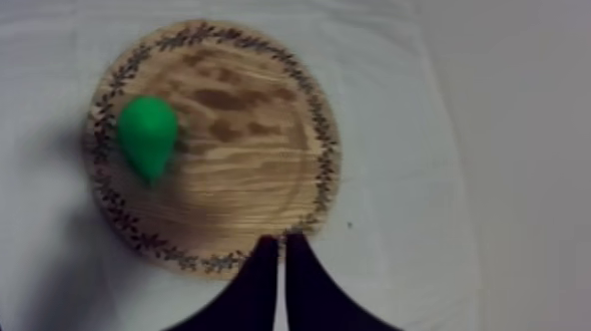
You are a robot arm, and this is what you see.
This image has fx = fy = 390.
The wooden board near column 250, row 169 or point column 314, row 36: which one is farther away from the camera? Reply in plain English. Depth comparison of the wooden board near column 250, row 169 and point column 314, row 36: the farther is point column 314, row 36.
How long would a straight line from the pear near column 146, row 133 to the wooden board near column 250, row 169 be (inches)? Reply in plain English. As the crow flies, the pear near column 146, row 133 to the wooden board near column 250, row 169 is 5.2 in.
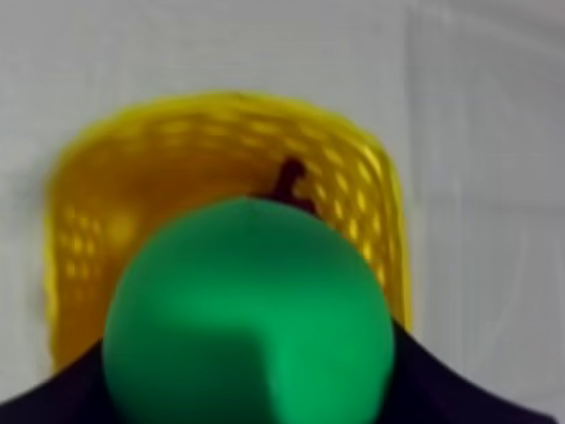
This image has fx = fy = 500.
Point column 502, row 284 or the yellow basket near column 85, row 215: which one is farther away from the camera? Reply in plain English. Depth comparison of point column 502, row 284 and the yellow basket near column 85, row 215: the farther is point column 502, row 284.
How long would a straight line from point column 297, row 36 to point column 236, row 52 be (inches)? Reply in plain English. As the crow flies, point column 297, row 36 to point column 236, row 52 is 2.0 in.
